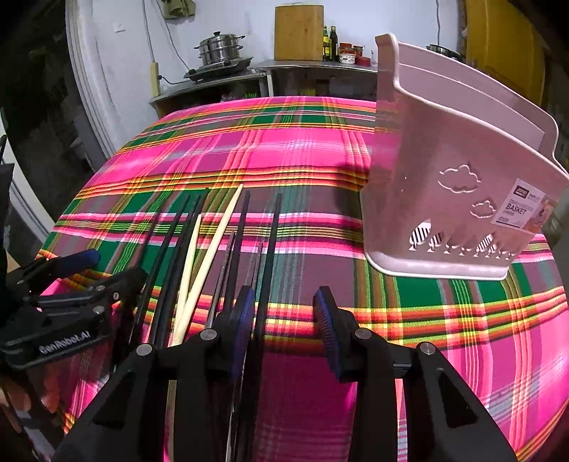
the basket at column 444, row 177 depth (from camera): 0.08 m.
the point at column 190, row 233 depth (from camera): 0.17 m.
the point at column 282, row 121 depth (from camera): 0.31 m.
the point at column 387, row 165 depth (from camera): 0.11 m.
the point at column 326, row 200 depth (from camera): 0.18 m.
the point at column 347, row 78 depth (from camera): 1.08 m.
